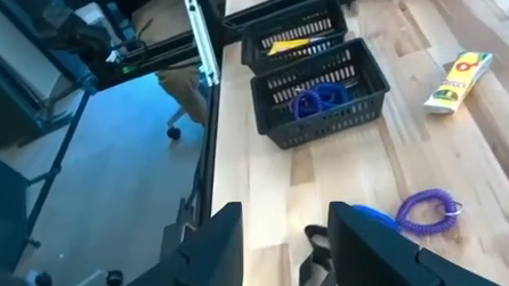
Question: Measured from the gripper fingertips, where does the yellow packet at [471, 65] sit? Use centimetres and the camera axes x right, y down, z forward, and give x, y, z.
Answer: 23.5, -11.8, 31.0

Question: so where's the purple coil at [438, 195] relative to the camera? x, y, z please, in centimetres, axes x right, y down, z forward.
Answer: 17.7, 4.2, 36.0

